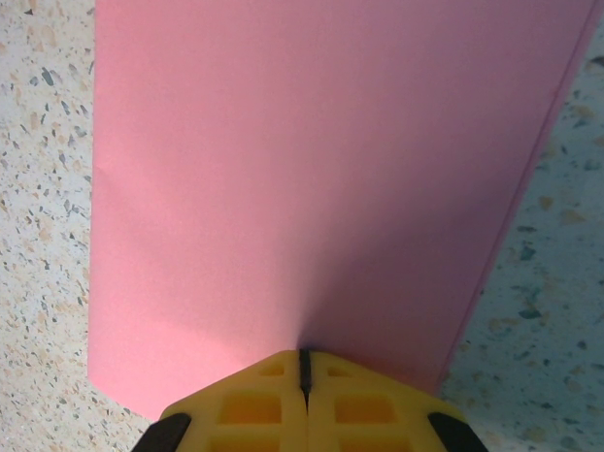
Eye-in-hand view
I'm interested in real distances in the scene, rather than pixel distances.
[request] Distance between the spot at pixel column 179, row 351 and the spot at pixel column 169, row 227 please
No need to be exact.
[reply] Approx. 4 cm.
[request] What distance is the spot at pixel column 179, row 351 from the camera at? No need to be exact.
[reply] Approx. 11 cm.
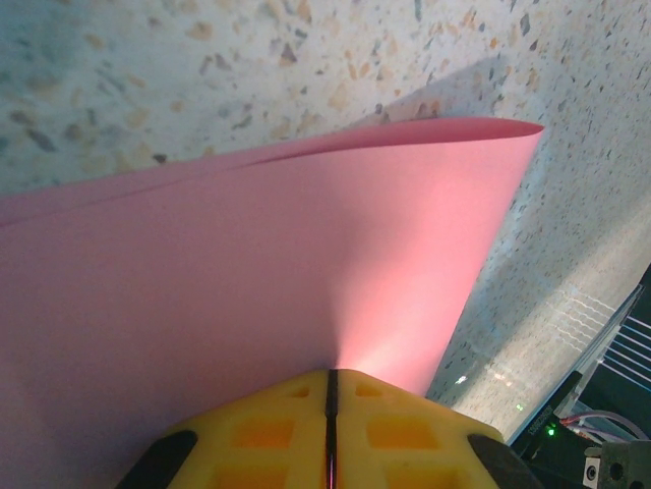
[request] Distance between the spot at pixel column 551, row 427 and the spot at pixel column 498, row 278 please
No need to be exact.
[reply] Approx. 37 cm.
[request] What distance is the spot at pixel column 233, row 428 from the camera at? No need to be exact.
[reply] Approx. 6 cm.
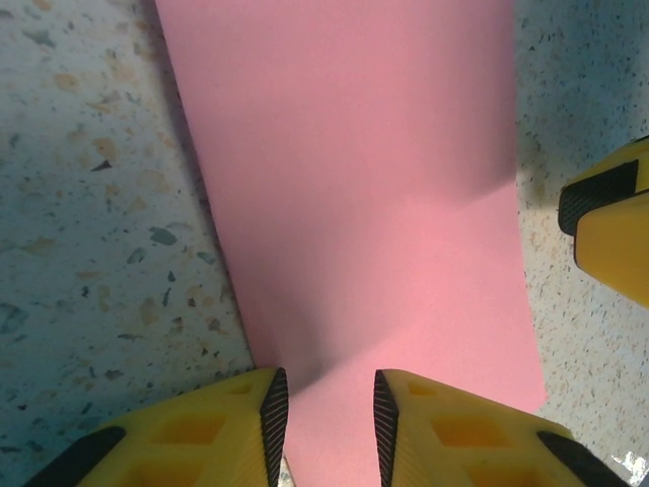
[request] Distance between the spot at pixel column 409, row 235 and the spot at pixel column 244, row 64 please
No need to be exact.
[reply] Approx. 6 cm.
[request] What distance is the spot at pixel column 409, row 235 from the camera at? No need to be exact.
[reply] Approx. 11 cm.
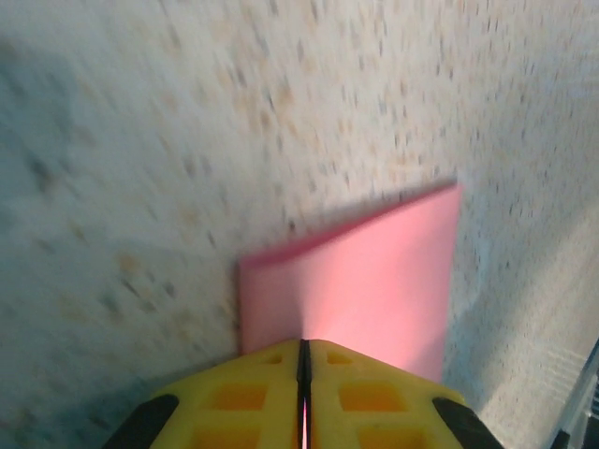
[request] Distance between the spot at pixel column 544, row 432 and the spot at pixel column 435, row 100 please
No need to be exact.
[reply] Approx. 42 cm.
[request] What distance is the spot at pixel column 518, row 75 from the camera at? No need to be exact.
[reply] Approx. 15 cm.
